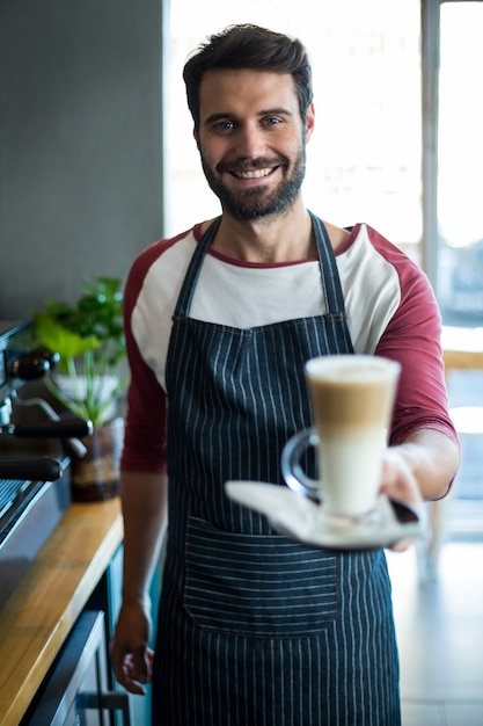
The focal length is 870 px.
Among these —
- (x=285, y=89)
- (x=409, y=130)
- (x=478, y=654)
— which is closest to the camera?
(x=285, y=89)

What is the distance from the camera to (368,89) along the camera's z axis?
12.6 ft

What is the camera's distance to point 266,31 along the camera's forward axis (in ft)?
4.47

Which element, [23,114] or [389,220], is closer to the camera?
[23,114]

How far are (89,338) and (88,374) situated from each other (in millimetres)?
97

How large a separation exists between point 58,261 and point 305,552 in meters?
1.62

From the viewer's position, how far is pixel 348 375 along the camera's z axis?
766 mm

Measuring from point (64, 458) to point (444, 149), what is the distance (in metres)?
2.89

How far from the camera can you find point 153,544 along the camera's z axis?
163 cm

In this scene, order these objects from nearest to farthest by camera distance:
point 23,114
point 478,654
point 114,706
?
1. point 114,706
2. point 23,114
3. point 478,654

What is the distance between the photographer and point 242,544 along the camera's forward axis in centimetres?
139

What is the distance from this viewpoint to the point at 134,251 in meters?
2.71

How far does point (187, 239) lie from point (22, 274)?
4.31 ft

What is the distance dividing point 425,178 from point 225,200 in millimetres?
2743

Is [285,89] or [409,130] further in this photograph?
[409,130]

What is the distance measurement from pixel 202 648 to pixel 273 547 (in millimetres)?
216

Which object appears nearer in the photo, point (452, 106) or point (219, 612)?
point (219, 612)

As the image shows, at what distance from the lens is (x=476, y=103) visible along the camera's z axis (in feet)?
12.9

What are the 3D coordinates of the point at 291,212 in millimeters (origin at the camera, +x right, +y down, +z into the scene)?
(81, -244, 1409)

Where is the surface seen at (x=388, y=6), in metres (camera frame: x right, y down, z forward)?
(0.63, -1.53, 3.73)

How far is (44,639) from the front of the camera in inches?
52.9

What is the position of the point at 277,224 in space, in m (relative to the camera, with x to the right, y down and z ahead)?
(0.06, -0.22, 1.40)

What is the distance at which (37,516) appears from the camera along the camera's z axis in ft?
5.25
